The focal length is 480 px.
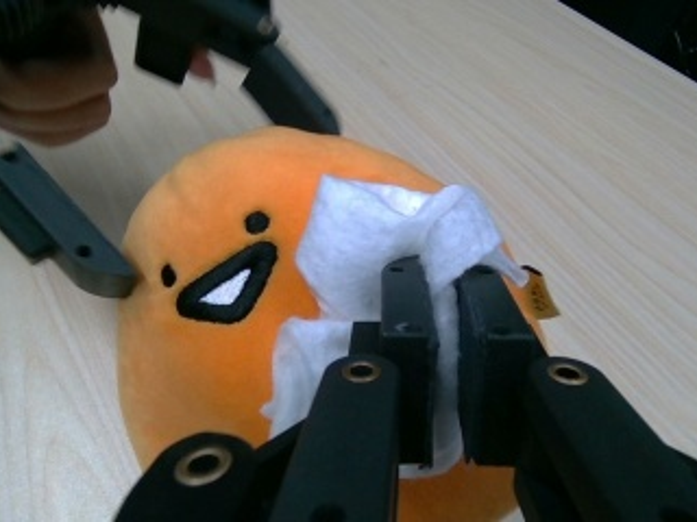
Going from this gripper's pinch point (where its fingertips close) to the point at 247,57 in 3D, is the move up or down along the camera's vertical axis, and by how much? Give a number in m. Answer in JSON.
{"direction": "up", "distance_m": 0.076}

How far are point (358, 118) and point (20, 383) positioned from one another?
0.237 metres

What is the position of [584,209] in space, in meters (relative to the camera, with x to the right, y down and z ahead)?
(0.148, -0.032, 0.284)

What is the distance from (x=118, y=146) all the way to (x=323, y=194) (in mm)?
226

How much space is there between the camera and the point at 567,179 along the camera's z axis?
0.990 feet

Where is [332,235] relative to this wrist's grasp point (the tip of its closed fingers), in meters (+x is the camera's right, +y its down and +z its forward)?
(-0.022, -0.012, -0.008)

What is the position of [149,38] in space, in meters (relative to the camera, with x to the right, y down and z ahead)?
(-0.065, -0.074, 0.162)

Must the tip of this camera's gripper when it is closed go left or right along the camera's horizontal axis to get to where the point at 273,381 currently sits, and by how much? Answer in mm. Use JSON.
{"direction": "left", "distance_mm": 34}

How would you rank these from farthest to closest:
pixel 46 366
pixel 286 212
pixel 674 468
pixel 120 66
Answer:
pixel 120 66 > pixel 46 366 > pixel 286 212 > pixel 674 468

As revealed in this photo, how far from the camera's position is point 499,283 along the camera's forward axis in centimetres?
8.8

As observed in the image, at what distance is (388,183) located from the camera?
0.116 m

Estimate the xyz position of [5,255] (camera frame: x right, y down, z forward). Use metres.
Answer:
(-0.160, -0.003, 0.235)

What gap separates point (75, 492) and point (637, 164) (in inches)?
14.39

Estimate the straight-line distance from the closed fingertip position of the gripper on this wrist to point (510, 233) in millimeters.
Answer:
175

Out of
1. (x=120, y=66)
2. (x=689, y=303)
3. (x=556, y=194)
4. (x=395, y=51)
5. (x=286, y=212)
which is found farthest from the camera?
(x=395, y=51)

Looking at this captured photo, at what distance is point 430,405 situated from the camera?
0.244ft

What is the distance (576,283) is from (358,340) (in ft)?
0.666

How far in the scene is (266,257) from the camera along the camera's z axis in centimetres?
11.1

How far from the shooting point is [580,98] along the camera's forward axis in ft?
1.203

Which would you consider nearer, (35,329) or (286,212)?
(286,212)

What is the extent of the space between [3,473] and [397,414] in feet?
0.592

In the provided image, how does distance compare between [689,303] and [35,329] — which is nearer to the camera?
[35,329]

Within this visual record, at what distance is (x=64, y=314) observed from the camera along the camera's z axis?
217 millimetres

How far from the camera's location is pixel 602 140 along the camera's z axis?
33.3 centimetres

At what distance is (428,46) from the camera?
396 millimetres

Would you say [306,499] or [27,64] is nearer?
[306,499]

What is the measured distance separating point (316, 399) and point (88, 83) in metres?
0.165
